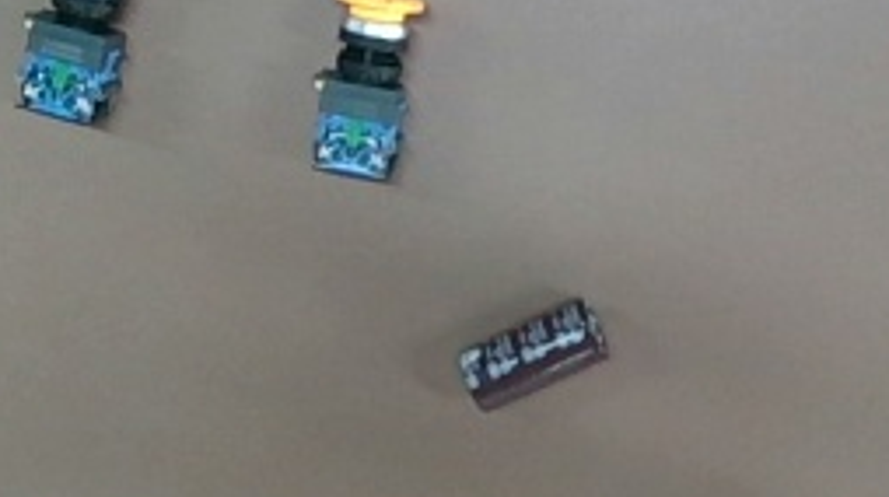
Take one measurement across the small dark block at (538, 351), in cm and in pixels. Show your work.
Physical span ≈ 6.3 cm
Edge pixels: (468, 381), (600, 325)
Span in the image = √((600 − 468)² + (381 − 325)²) = 143 px
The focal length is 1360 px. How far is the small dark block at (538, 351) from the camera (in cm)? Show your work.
Distance from the camera = focal length × physical span ÷ span in the image = 1360 × 6.3 ÷ 143 = 59.9 cm
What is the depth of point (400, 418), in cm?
62.5
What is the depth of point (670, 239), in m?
0.61
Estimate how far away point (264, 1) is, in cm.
60.1
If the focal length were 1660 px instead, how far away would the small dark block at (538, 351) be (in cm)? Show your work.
Distance from the camera = focal length × physical span ÷ span in the image = 1660 × 6.3 ÷ 143 = 73.1 cm
